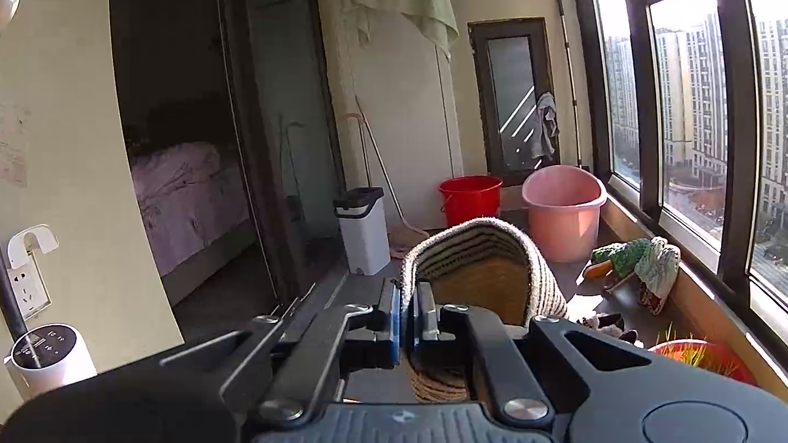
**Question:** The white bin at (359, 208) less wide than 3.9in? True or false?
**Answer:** False

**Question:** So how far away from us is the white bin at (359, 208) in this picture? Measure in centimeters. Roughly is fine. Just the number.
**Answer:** 188

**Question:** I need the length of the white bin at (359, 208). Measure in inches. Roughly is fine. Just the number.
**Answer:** 16

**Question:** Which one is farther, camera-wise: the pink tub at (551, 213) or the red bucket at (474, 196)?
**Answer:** red bucket

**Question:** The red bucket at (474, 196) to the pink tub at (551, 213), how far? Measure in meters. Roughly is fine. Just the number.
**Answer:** 0.41

